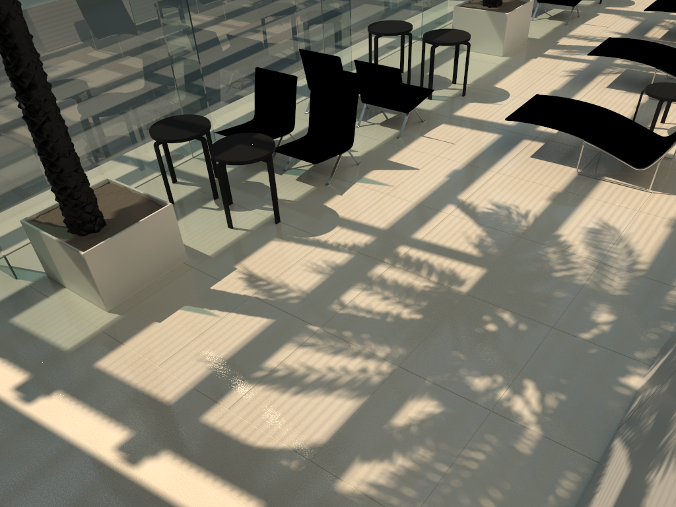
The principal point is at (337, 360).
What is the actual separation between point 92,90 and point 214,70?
1.76 metres

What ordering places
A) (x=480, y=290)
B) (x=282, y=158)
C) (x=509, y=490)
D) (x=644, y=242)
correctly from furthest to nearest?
(x=282, y=158) > (x=644, y=242) > (x=480, y=290) > (x=509, y=490)

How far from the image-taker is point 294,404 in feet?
14.5

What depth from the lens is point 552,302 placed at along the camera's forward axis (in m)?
5.15

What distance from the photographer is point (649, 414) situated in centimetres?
341

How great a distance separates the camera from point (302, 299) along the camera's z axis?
17.5 ft

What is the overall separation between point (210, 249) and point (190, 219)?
70cm

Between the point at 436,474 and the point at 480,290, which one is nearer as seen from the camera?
the point at 436,474

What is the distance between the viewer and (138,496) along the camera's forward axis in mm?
3912

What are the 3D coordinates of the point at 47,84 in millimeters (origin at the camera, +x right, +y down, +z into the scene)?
(-2212, -2108, 4389)

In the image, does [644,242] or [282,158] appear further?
[282,158]

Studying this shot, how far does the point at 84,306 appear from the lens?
17.8ft

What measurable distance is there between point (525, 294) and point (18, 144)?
517 centimetres

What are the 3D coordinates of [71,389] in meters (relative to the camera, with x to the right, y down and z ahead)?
(-2.16, 0.24, 4.66)

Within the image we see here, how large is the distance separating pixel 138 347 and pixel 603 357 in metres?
3.88

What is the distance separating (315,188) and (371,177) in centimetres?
71

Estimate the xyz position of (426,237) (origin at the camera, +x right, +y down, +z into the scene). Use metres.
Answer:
(0.91, -1.27, 5.97)

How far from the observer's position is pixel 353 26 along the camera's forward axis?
355 inches

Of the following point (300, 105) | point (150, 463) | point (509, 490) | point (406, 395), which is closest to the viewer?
point (509, 490)

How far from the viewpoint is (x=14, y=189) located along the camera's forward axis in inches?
232

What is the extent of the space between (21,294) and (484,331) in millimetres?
4410

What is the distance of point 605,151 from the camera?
253 inches

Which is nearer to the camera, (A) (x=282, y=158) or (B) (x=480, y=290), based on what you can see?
(B) (x=480, y=290)
